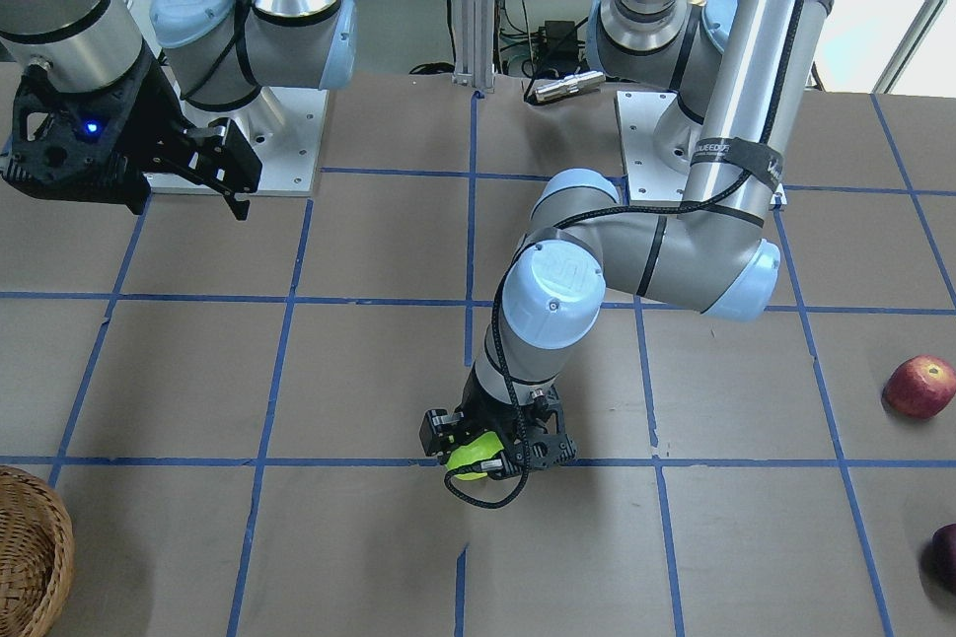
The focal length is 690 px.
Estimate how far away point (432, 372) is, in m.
0.914
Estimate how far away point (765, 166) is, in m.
0.571
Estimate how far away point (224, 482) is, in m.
0.827
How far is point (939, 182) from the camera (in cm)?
113.9
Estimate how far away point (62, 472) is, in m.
0.823
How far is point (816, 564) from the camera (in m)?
0.807
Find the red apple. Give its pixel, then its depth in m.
(918, 387), 0.870 m
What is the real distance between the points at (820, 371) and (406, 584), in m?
0.613
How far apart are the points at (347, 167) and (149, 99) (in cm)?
63.0
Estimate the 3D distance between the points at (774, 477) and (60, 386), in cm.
91.3
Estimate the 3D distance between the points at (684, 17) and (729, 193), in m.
0.475
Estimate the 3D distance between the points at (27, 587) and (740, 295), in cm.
79.4
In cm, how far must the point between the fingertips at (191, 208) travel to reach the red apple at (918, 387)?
85.3
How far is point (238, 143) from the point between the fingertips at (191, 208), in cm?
11.0
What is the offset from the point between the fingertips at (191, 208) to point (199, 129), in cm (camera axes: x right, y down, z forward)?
4.9, -4.0, -9.0
